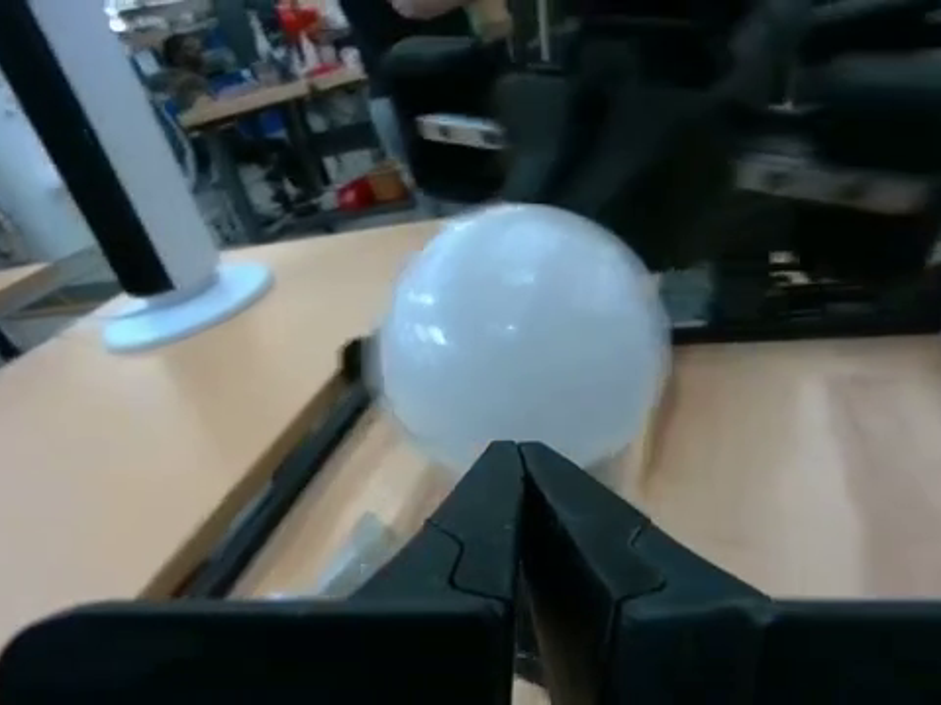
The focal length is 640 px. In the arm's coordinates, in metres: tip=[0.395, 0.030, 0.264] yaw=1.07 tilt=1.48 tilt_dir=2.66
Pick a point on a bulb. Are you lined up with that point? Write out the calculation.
Bulb: at (526, 343)
Spot straight below the gripper: below the image
Error right in the image ≈ 0.006 m
Error up in the image ≈ 0.017 m
Image right, in the arm's axes = (cos(yaw), sin(yaw)) = (cos(1.07), sin(1.07)) = (0.480, 0.877)
Image up, in the arm's axes = (-sin(yaw), cos(yaw)) = (-0.877, 0.480)
Move = error right * image right + error up * image up = 0.006 * (0.480, 0.877) + 0.017 * (-0.877, 0.480) = (-0.012, 0.013) m
New position = tip + move = (0.395, 0.030) + (-0.012, 0.013) = (0.383, 0.043) m
Distance to move = sqrt((-0.012)^2 + 0.013^2) = 0.018 m
Lined up (within 0.02 m)? 0.018 < 0.02, so yes
